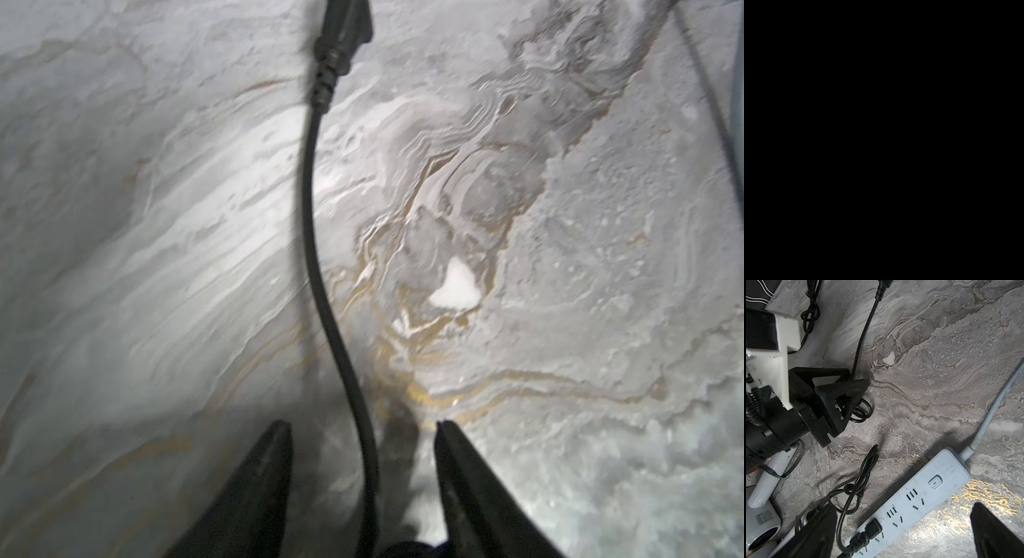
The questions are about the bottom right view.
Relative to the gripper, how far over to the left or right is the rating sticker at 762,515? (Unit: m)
left: 0.31 m

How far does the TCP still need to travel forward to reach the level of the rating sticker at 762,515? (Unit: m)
0.16 m

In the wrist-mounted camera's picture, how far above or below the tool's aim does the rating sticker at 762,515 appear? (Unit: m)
down: 0.24 m

